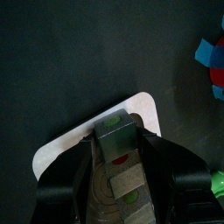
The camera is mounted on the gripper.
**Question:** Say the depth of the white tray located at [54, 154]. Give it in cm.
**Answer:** Its depth is about 15.5 centimeters.

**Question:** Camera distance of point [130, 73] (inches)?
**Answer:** Looks like 7.8 inches.

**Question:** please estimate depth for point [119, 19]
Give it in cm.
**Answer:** 18.1 centimeters.

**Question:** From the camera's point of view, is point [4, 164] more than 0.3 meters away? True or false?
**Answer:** False.

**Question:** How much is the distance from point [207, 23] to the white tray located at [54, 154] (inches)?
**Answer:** About 10.2 inches.

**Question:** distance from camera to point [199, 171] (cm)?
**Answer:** Depth: 7.1 centimeters.

